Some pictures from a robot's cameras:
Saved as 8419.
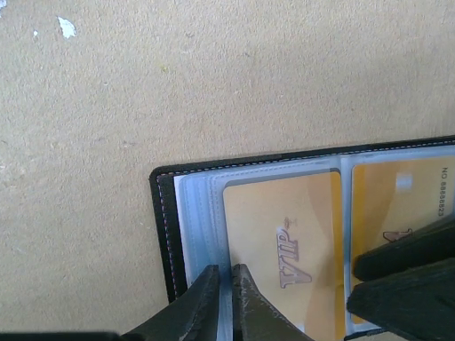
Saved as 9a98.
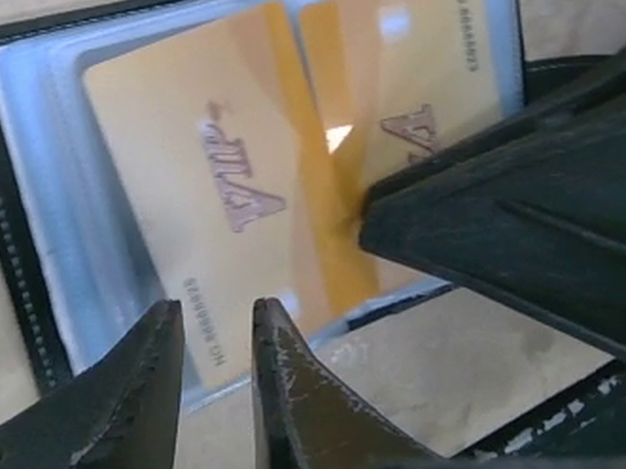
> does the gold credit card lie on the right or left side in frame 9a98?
left
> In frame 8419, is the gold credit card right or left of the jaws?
right
